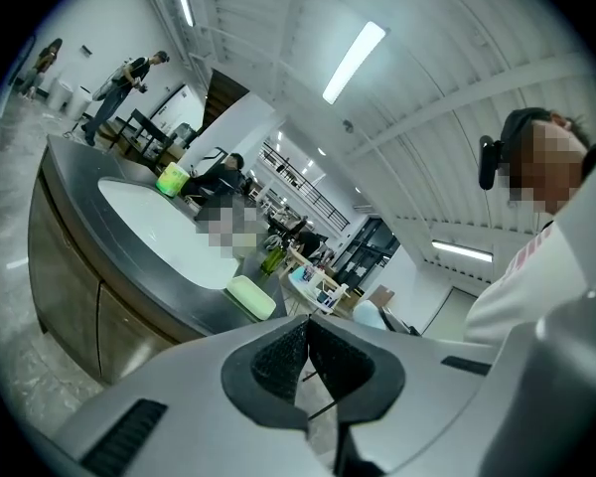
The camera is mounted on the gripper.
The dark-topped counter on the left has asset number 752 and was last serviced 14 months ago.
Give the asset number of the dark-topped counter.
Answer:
The counter's asset number is 752.
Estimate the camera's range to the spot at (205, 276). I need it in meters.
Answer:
0.29 metres.
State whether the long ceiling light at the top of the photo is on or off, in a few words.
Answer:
It is switched on.
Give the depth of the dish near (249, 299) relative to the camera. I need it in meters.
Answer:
0.31 metres.
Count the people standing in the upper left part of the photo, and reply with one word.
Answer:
Two
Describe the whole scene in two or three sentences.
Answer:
A wide-angle, tilted view shows a large white indoor space with a ribbed ceiling and bright lights. A dark-topped counter with a white tray-like surface and a green container stands on the left, and several people are around the room. A person wearing a dark cap is close to the camera on the right, and the gripper's dark jaws are at the bottom.
